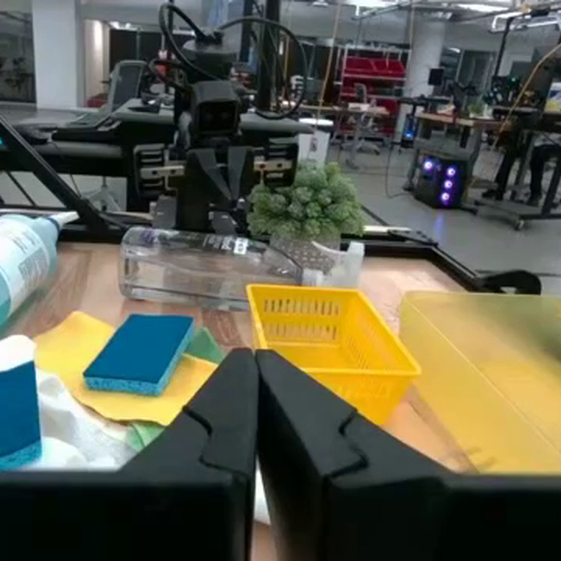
- From this photo, how wide is the green plant at 306,211?
- 13.6 cm
- What's the camera depth reading for the blue sponge at 133,366?
- 40.9 cm
- Which is nearer to the camera, would you say: the green plant at 306,211 or the yellow basket at 320,324?
- the yellow basket
